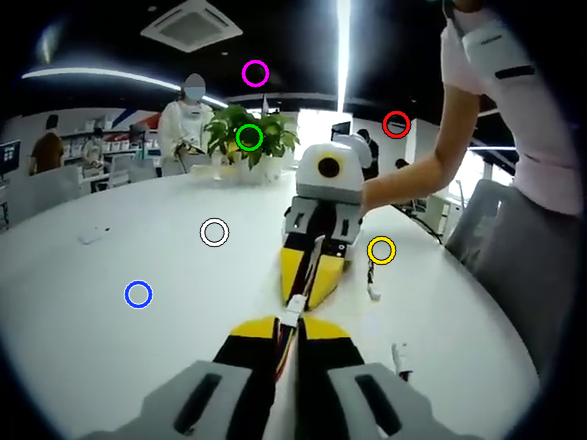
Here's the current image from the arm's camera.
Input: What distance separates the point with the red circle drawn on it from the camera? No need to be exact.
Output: The distance from the camera to the point with the red circle drawn on it is 4.58 m.
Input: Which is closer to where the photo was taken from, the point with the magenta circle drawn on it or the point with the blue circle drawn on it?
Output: Of the point with the magenta circle drawn on it and the point with the blue circle drawn on it, the lower depth value goes to the point with the blue circle drawn on it.
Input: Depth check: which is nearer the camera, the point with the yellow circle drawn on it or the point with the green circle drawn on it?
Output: Out of the point with the yellow circle drawn on it and the point with the green circle drawn on it, closest to the camera is the point with the yellow circle drawn on it.
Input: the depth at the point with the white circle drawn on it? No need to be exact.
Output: From the look of it, the point with the white circle drawn on it is 0.27 m from the camera.
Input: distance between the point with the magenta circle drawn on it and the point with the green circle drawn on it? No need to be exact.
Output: The distance separating the point with the magenta circle drawn on it and the point with the green circle drawn on it is roughly 4.30 m.
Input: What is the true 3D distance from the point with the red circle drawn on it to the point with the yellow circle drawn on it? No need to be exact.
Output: A straight line from the point with the red circle drawn on it to the point with the yellow circle drawn on it would be 6.12 m long.
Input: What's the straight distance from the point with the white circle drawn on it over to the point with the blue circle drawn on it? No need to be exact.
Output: The real-world distance between the point with the white circle drawn on it and the point with the blue circle drawn on it is approximately 0.16 m.
